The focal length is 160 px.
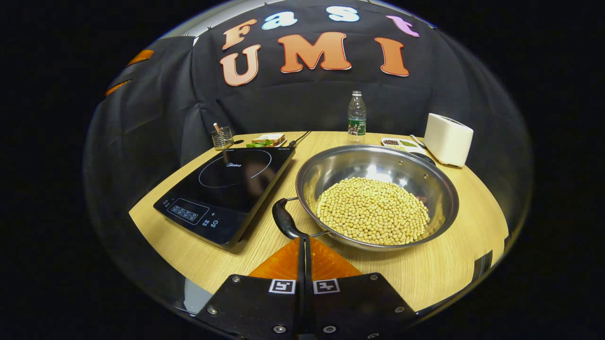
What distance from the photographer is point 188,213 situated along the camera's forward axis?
0.678ft

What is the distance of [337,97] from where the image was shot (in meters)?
0.627

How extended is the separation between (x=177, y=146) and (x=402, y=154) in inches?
49.12

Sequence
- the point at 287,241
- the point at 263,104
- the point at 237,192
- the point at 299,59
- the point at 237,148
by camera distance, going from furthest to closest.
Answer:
the point at 263,104, the point at 299,59, the point at 237,148, the point at 237,192, the point at 287,241

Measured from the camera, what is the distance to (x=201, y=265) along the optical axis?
0.515ft

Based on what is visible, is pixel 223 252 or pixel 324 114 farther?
pixel 324 114

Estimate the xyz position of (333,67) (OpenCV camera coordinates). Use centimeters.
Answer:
(14.0, -56.6, 53.6)

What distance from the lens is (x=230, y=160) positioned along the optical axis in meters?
0.388

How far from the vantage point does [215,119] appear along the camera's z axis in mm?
768

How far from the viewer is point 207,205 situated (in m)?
0.227

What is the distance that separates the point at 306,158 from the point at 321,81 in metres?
0.475

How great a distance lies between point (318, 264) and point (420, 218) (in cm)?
21.2

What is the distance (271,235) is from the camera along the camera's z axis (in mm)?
222

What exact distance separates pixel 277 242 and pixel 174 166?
1107 millimetres

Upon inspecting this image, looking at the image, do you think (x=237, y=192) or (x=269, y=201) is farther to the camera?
(x=269, y=201)

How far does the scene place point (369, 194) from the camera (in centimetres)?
26.8

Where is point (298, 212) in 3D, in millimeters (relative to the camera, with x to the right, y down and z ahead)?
(-10, 79, 261)
